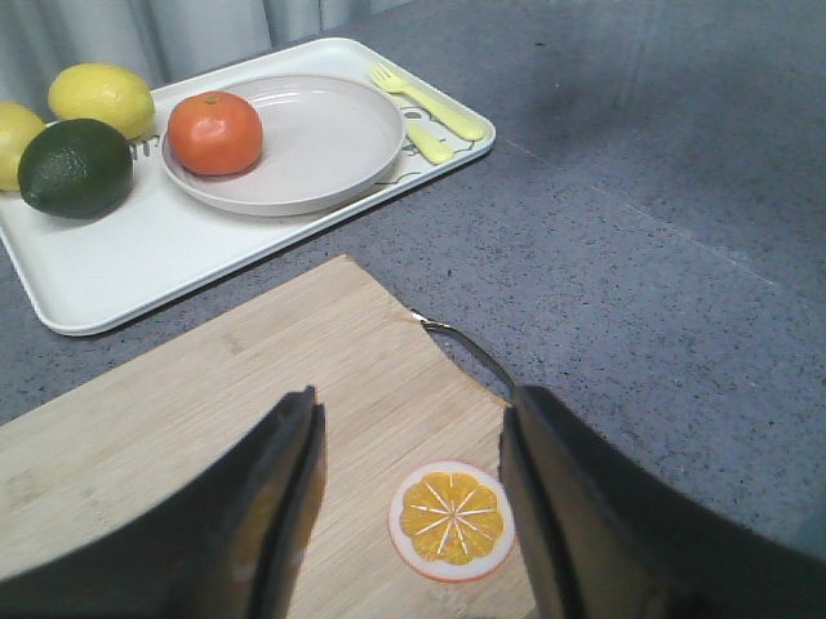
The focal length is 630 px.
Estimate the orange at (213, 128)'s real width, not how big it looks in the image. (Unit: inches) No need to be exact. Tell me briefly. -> Just about 3 inches.
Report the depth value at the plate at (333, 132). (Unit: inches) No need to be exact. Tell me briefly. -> About 22 inches.
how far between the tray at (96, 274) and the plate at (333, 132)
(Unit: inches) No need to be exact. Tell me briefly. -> It's about 9 inches.
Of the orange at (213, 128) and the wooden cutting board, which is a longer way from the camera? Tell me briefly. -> My answer is the orange.
